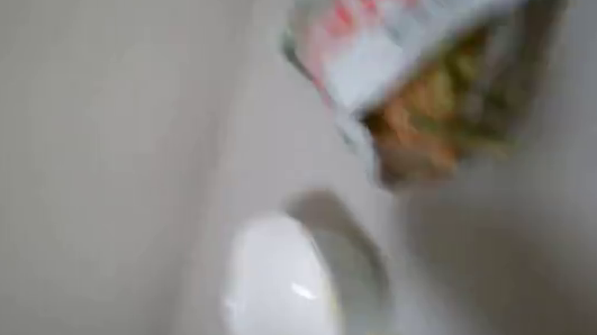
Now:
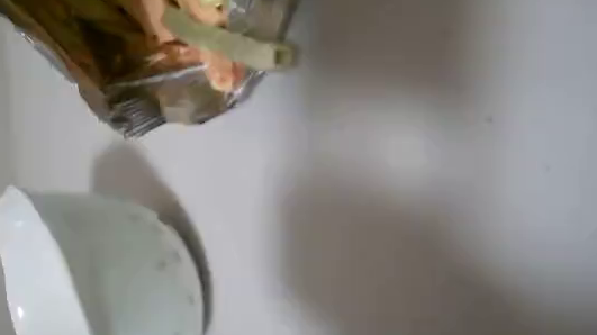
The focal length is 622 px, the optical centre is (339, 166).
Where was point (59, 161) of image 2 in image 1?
[282, 194]
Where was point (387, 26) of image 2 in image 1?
out of view
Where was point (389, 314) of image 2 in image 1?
[595, 325]
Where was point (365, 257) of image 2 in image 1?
[584, 281]
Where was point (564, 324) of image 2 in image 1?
out of view
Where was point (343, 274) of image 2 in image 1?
[564, 294]
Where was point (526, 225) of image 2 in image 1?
out of view
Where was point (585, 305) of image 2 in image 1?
out of view
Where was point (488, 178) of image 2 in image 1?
out of view
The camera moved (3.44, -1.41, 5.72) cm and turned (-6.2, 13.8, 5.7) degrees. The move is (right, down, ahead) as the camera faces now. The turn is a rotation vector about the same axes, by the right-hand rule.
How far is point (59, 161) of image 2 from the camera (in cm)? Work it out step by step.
In image 1: (282, 194)
Lens distortion: too large to triangulate
Depth: about 34.9 cm
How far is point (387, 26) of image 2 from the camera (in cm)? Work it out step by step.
In image 1: out of view, so can't triangulate
Depth: about 15.2 cm
